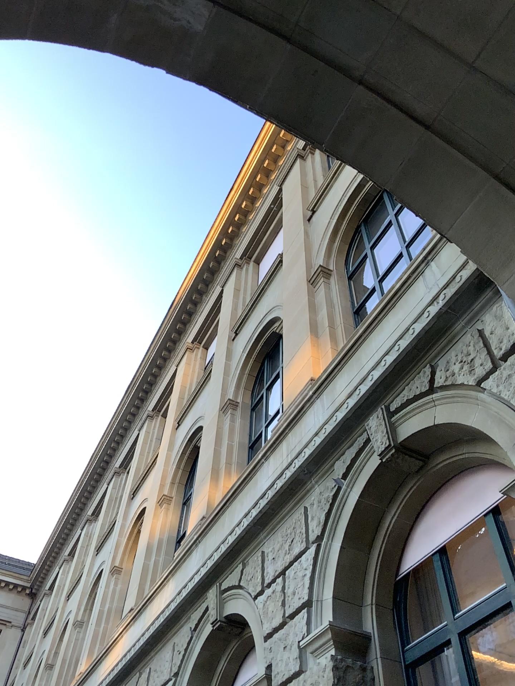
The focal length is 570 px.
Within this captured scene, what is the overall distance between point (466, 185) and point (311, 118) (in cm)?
85

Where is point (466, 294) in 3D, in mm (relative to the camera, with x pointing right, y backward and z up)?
(1627, -4422, 323)

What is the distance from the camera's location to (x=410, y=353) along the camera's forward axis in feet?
16.2

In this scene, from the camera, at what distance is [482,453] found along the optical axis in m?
4.24

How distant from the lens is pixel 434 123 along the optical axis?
2805 millimetres

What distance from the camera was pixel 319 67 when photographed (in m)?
2.80

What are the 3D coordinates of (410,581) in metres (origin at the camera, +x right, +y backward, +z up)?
(1.30, -4.81, -2.06)

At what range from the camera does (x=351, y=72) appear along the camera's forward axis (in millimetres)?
2816

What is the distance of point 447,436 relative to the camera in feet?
14.5

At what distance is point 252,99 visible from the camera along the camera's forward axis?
2836mm

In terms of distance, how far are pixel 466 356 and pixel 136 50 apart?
3.08 m

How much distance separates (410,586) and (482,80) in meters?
3.94

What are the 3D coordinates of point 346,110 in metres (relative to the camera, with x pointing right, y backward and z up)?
(0.45, -2.88, 1.15)

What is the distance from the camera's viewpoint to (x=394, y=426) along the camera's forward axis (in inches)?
190

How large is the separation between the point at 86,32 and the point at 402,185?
1.64 meters

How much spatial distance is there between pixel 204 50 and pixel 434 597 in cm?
409

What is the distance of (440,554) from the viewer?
4.52 m
